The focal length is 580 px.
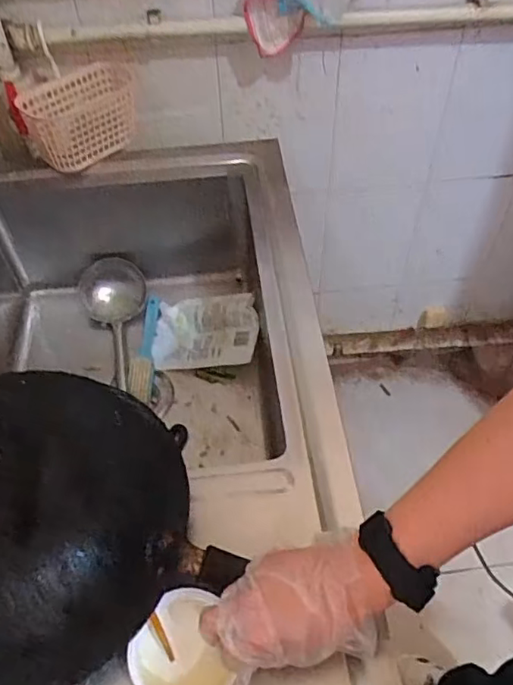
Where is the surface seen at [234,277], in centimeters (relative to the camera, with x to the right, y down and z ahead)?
(-4.1, -11.9, 108.0)

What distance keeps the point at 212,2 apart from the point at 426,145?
0.475 metres

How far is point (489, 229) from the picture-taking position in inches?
50.48

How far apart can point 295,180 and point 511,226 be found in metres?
0.496

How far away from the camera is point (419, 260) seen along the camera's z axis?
1337 mm

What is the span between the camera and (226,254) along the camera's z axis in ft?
3.555

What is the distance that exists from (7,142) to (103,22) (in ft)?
0.930

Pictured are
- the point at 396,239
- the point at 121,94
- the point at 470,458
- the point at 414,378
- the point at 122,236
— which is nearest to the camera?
the point at 470,458

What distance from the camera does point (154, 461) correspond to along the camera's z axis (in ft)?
1.859

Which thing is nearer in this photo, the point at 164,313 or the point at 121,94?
the point at 121,94

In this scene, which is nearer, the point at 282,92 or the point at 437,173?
the point at 282,92

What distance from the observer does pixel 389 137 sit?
3.612 ft

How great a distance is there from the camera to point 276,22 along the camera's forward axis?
0.864 meters

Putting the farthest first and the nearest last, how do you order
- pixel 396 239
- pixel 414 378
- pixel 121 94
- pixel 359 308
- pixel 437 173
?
pixel 414 378, pixel 359 308, pixel 396 239, pixel 437 173, pixel 121 94

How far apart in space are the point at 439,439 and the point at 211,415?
0.917 m

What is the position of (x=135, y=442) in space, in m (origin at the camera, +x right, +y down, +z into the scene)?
(-0.118, 0.097, 0.570)

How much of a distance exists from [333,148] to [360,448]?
84.1 cm

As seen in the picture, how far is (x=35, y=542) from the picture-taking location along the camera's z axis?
0.452 meters

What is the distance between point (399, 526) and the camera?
42.0 centimetres

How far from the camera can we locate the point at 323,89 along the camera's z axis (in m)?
0.996

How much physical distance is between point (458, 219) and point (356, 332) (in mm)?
371

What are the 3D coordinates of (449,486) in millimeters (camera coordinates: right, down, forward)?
(135, 100, 406)
